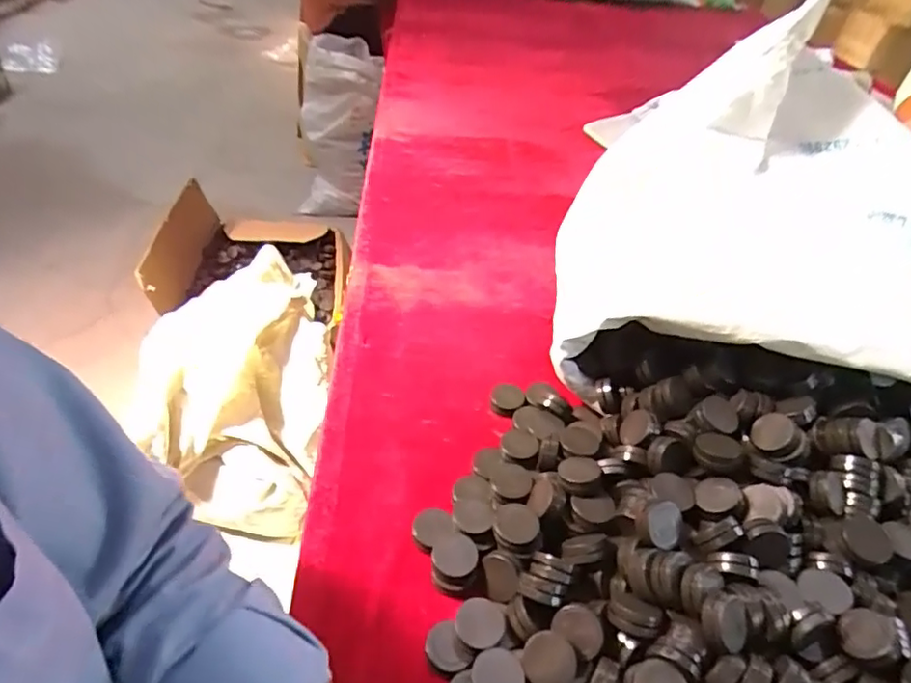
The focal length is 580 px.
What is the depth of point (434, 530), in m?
0.452
